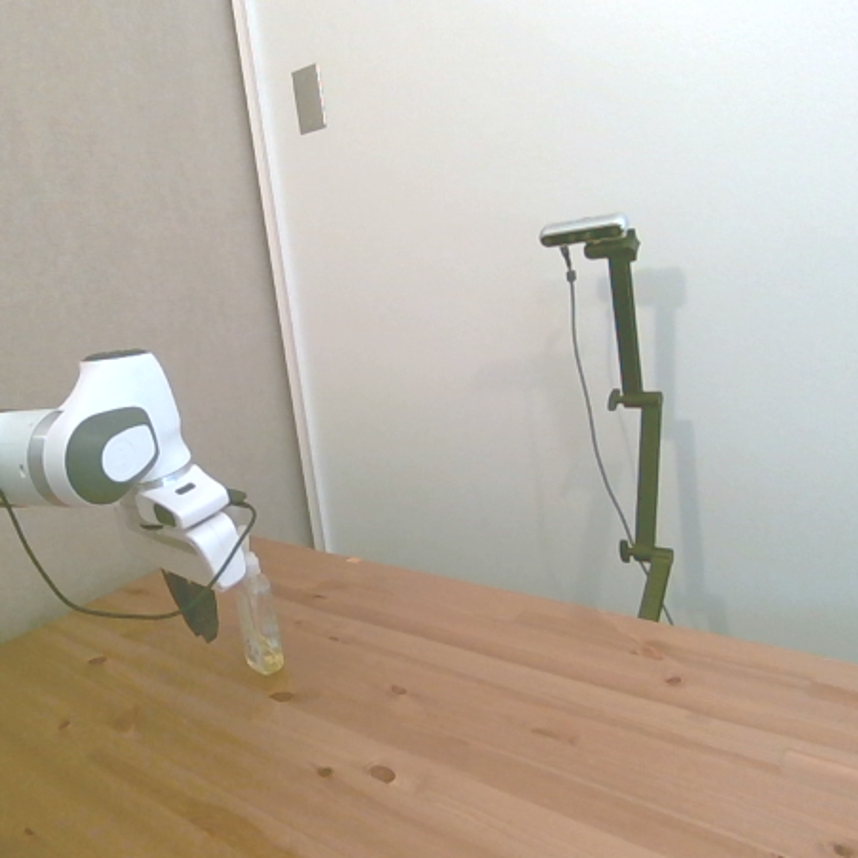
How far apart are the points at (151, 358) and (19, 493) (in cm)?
18.0
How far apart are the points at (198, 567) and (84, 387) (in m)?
0.218
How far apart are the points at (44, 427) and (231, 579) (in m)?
0.236
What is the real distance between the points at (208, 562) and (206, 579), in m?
0.035
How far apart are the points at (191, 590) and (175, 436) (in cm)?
18.0
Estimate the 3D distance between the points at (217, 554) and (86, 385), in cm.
20.9
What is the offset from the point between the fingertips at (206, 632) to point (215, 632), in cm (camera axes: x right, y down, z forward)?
1.4, -0.4, -1.5
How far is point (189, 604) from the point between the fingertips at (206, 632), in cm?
4.0
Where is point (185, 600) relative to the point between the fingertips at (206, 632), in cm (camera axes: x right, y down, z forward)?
-2.2, -4.0, -1.1
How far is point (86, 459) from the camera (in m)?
0.669
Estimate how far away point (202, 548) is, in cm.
75.6
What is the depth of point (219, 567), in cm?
76.7
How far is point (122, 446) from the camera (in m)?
0.697
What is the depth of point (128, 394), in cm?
72.9
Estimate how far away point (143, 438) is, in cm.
71.9
